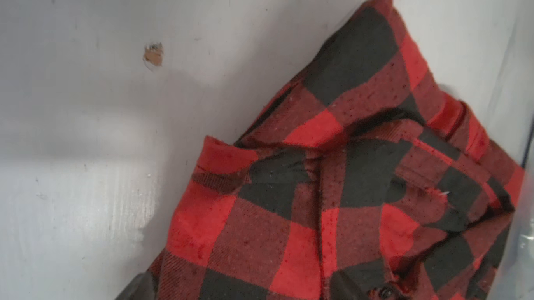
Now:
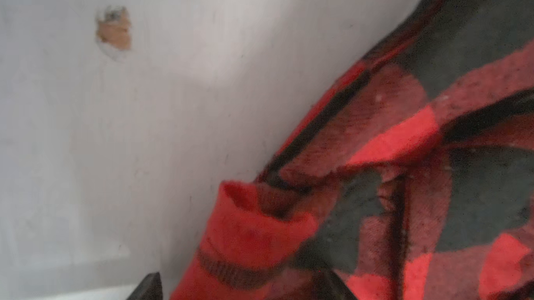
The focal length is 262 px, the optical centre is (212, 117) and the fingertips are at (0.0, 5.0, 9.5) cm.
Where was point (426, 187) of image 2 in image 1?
[332, 162]
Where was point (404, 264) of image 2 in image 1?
[321, 213]
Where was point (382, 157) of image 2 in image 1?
[307, 144]
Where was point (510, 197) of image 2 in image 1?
[380, 170]
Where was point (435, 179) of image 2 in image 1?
[337, 157]
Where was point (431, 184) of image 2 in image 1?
[334, 160]
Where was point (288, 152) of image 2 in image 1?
[248, 130]
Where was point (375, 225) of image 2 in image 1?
[305, 190]
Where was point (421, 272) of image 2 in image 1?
[333, 221]
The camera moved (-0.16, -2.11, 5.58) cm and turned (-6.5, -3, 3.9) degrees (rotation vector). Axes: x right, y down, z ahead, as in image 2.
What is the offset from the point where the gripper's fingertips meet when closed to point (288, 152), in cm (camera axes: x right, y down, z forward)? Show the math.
Same point in image 1: (248, 130)
Lens distortion: small
With the camera's turn undone = (248, 130) rotated by (6.5, 3, -3.9) degrees = (262, 97)
Disparity in y = 97 - 152 = -55 px
Pixels from centre = 97 - 117 = -20 px
Depth = (focal length * move down - pixels from centre * move ahead) / disparity = (262 * (-2.11) - (-20) * 5.58) / (-55) = (-552.82 - (-111.6)) / (-55) = -441.22 / (-55) = 8.0 cm
Right of the camera = (x - centre x) * depth / focal length = (288 - 212) * 8.0 / 262 = 2.3 cm
Down from the camera = (y - centre y) * depth / focal length = (152 - 117) * 8.0 / 262 = 1.1 cm
From the fingertips = (right, down, depth) - fingertips = (2.3, 1.1, 8.0) - (0.0, 5.0, 9.5) = (2.3, -3.9, -1.5) cm
Is that point where the fingertips would close? no
